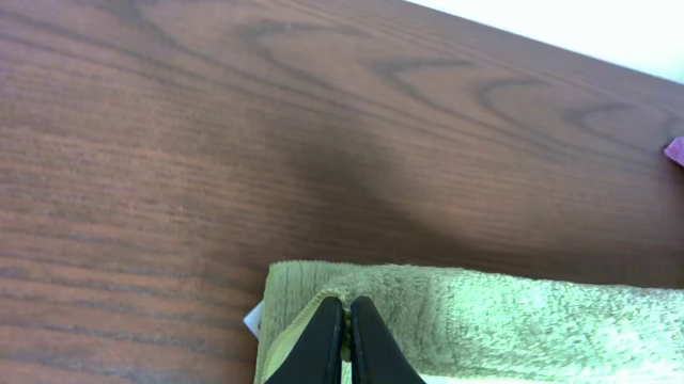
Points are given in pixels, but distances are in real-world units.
From pixel (61, 323) to pixel (26, 62) it is 0.15 meters.
The distance from the camera to pixel (399, 92) is 0.28 meters.
Along the camera's viewing axis, pixel (248, 88) is 0.24 meters out.
